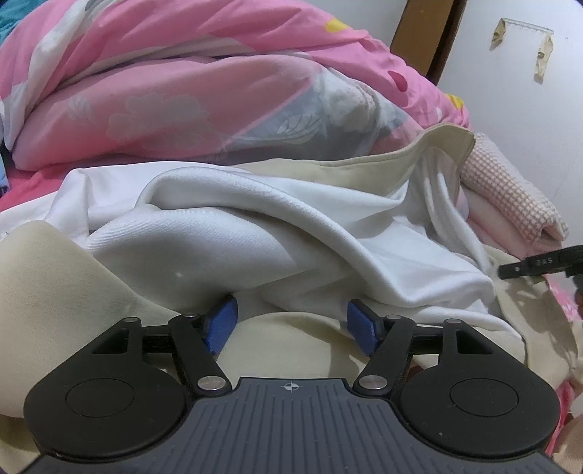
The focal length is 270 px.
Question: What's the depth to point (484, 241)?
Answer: 490 mm

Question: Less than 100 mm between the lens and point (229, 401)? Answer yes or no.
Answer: yes

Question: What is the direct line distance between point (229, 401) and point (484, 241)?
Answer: 622 mm

